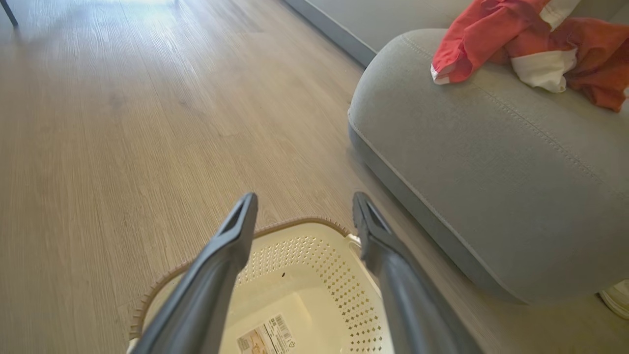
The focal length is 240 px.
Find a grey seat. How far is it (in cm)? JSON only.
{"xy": [497, 154], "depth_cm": 37.4}
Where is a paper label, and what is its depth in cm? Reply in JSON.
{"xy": [269, 339], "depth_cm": 37.7}
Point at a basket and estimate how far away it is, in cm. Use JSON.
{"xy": [306, 308], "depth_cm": 41.8}
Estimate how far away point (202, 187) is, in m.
0.539
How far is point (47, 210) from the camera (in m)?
0.432
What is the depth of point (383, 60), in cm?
49.5
